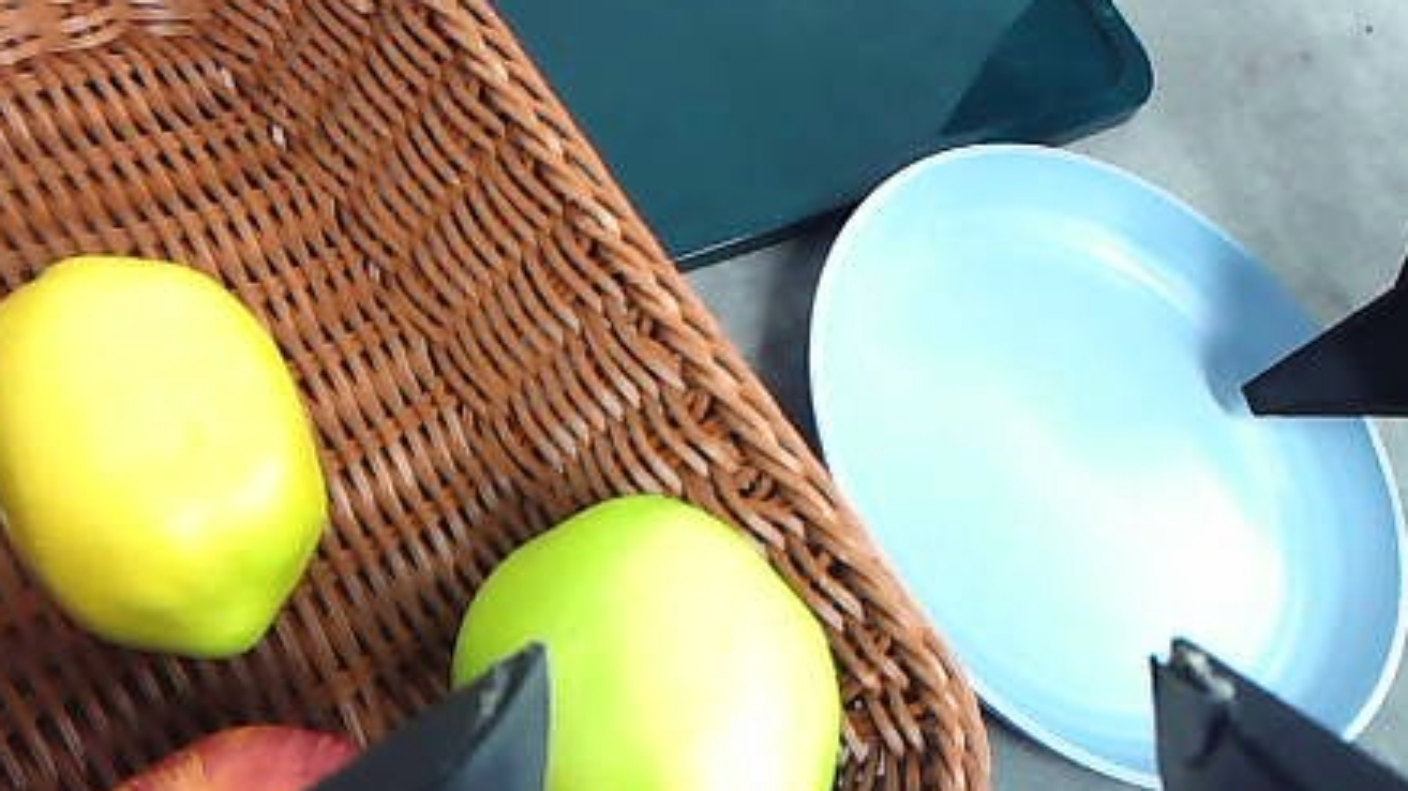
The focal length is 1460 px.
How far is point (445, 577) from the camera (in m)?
0.32
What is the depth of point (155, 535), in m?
0.24
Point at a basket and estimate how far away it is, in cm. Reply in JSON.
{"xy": [136, 8], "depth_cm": 34.6}
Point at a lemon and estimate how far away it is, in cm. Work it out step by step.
Location: (143, 426)
Opposite edges: (70, 257), (229, 654)
Span in the image = sqrt((229 - 70)^2 + (654 - 257)^2) = 428 px
Real span ≈ 7.9 cm
Distance from the camera = focal length * real span / span in the image = 1460 * 7.9 / 428 = 26.9 cm
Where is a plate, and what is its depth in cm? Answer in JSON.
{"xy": [1036, 332], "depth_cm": 45.0}
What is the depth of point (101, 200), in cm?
32.6
